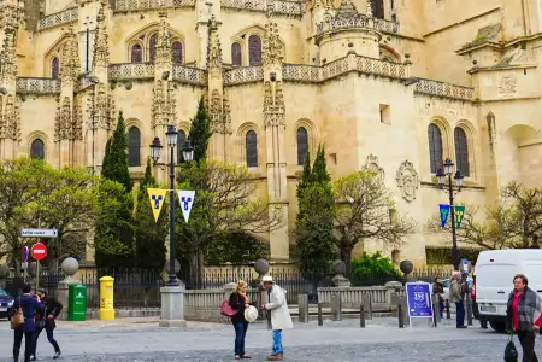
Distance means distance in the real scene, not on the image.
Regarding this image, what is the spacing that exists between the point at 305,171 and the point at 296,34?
1113 centimetres

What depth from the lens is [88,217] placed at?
31073mm

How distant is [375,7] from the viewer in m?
48.8

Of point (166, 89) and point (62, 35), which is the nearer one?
point (166, 89)

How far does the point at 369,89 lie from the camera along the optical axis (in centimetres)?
3688

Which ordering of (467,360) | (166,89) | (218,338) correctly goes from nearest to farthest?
(467,360)
(218,338)
(166,89)

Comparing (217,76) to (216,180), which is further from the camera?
(217,76)

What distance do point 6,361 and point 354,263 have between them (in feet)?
72.3

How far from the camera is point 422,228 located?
37.5 metres

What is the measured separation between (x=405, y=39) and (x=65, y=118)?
20486mm

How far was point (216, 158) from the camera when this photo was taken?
3627 centimetres

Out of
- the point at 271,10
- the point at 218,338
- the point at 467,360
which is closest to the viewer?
the point at 467,360

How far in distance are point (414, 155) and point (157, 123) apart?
1242cm

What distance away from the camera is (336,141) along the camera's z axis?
37023 mm

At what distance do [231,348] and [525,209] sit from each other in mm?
23438

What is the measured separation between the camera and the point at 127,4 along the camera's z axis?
42.2 m

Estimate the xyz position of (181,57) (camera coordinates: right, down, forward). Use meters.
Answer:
(-4.97, -6.83, 42.21)

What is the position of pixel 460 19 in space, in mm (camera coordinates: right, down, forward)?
(10754, -9172, 44411)

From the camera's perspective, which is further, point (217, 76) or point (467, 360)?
point (217, 76)

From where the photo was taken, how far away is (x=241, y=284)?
1341cm

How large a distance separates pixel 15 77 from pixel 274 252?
1573 cm

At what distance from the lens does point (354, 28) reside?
38.3 m

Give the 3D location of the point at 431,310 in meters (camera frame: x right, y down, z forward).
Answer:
(4.38, 3.52, 22.10)
